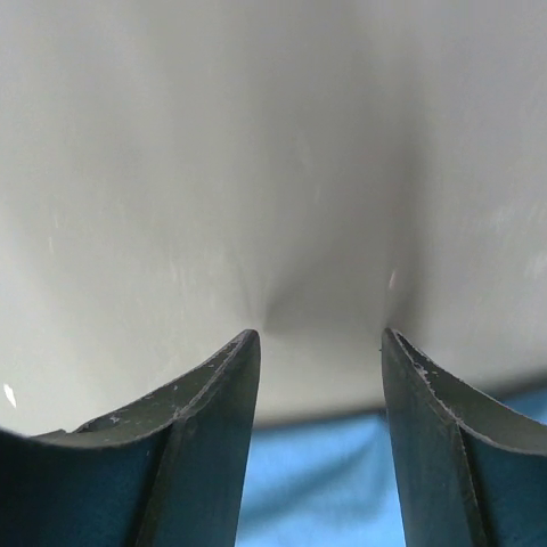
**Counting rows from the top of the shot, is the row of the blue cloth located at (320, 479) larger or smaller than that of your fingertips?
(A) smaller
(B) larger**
B

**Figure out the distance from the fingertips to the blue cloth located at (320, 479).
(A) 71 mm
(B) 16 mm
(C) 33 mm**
A

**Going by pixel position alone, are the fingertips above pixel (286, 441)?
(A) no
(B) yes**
B

